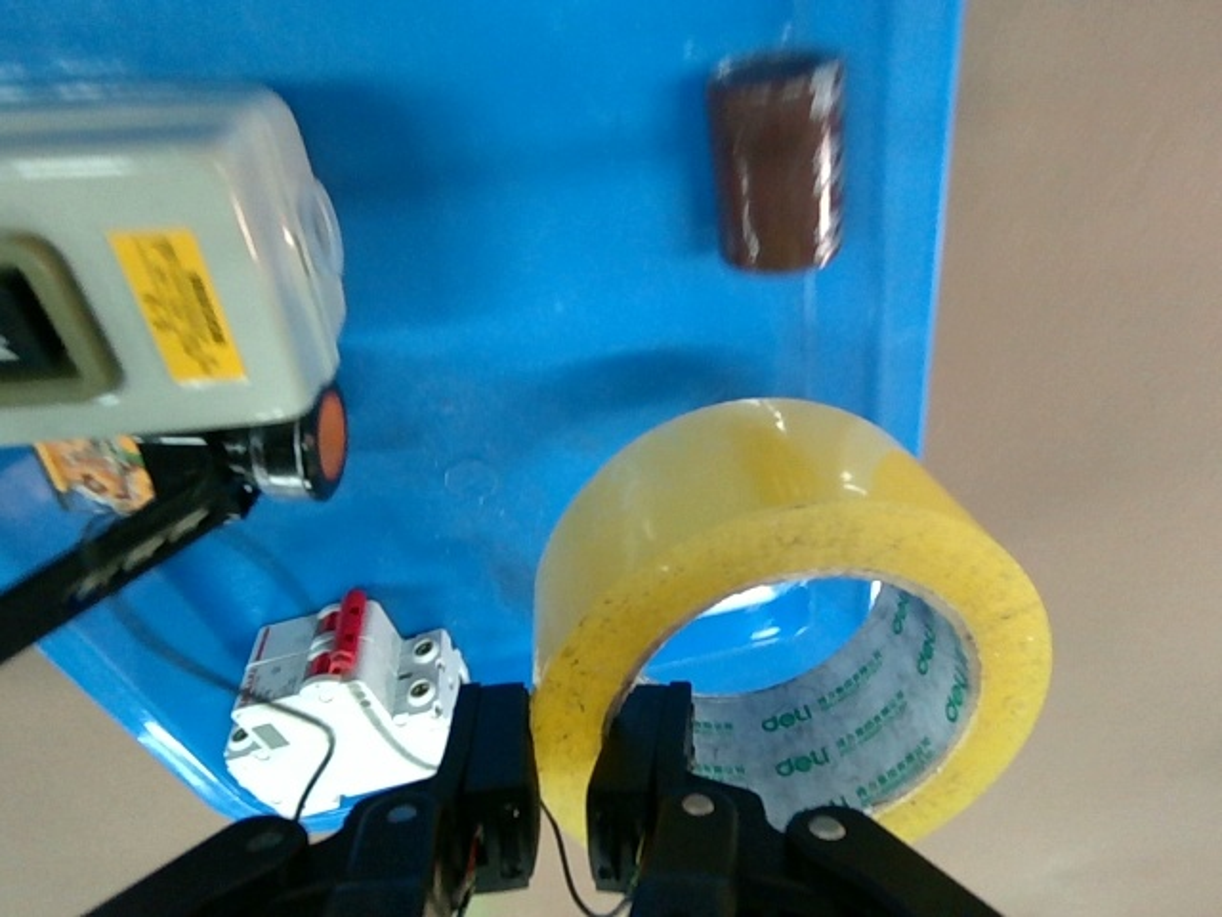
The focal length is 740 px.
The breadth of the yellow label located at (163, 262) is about 0.5 in.
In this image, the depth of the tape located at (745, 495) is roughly 4.8 in.
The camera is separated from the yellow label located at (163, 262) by 4.9 in.
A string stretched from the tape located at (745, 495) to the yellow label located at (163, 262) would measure 4.2 in.
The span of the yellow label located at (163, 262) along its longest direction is 1.1 in.
